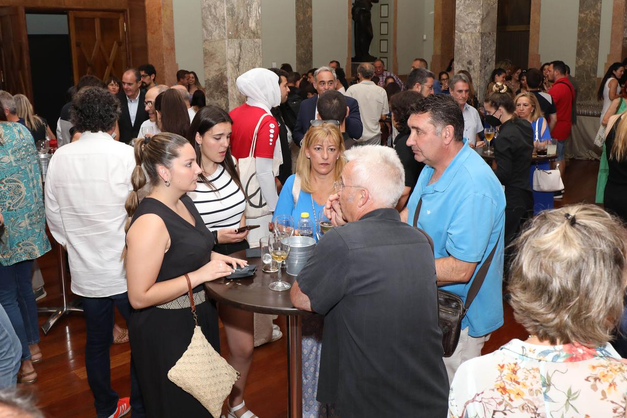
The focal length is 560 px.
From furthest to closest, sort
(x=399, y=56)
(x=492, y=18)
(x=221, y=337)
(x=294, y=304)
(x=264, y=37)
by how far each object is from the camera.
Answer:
(x=399, y=56), (x=264, y=37), (x=492, y=18), (x=221, y=337), (x=294, y=304)

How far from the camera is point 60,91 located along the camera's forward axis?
10.2 meters

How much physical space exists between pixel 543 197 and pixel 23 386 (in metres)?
4.35

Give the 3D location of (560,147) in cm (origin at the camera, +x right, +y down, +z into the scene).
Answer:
(306, -78, 705)

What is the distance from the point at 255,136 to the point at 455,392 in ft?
10.2

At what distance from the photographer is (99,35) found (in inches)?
408

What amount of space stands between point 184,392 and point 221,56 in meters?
3.89

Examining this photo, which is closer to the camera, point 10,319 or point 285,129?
point 10,319

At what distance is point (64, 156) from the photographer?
276 cm

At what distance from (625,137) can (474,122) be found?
2421mm

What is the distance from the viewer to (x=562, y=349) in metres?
1.20

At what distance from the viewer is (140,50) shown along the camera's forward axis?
34.9 ft

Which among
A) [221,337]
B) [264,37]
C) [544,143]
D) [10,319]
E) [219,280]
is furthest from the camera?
[264,37]

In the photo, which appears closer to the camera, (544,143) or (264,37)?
(544,143)

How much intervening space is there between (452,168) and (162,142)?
1.18m

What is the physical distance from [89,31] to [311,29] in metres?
4.33

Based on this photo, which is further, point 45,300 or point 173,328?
point 45,300

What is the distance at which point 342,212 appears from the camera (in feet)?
6.39

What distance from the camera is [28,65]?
30.2 ft

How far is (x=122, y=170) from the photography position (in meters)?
2.81

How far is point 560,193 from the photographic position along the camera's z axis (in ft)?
18.1

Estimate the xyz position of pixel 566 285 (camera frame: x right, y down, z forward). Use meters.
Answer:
(0.54, 0.16, 1.25)

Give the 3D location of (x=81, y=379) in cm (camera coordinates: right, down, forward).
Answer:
(-140, 102, 345)
